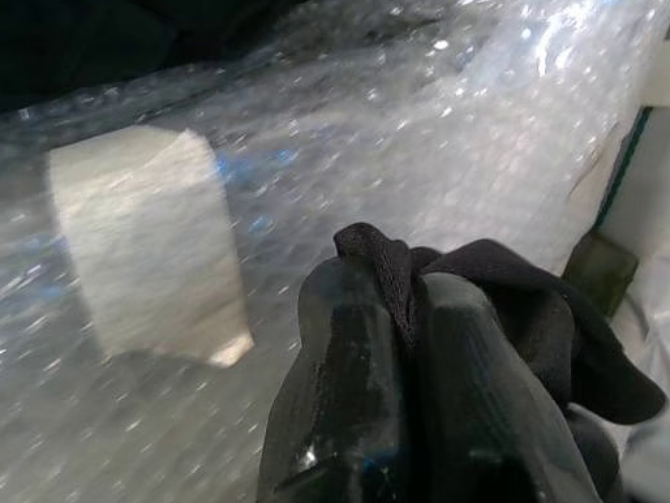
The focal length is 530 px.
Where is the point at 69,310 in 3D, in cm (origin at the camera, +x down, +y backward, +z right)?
(1.2, -10.8, -5.3)

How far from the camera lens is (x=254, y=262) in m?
0.130

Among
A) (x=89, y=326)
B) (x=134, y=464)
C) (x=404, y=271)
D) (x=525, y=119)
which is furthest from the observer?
(x=525, y=119)

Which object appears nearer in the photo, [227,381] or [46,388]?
[46,388]

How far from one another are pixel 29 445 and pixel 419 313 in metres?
0.093

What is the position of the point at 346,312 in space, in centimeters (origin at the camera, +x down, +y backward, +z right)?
(0.8, -7.4, 0.2)

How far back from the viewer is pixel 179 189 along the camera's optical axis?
11.6cm

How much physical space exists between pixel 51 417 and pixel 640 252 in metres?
0.510

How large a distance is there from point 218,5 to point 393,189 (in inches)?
5.61

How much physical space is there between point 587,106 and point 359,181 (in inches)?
4.62

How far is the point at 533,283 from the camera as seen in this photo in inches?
4.63

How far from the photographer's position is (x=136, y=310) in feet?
0.375

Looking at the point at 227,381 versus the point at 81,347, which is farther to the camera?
the point at 227,381

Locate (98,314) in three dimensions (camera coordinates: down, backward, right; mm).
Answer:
(13, -110, -49)

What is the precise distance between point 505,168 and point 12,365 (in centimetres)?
15.8

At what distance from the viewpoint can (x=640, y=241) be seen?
0.486m

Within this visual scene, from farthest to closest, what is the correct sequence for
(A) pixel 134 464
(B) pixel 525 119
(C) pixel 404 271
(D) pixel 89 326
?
(B) pixel 525 119, (A) pixel 134 464, (D) pixel 89 326, (C) pixel 404 271

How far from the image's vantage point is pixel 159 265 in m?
0.115

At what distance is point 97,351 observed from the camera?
0.371 ft

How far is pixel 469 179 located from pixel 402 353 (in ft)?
0.390

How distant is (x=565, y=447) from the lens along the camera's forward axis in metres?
0.062

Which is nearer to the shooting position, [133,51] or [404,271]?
[404,271]

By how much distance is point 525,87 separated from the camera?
17.9 cm
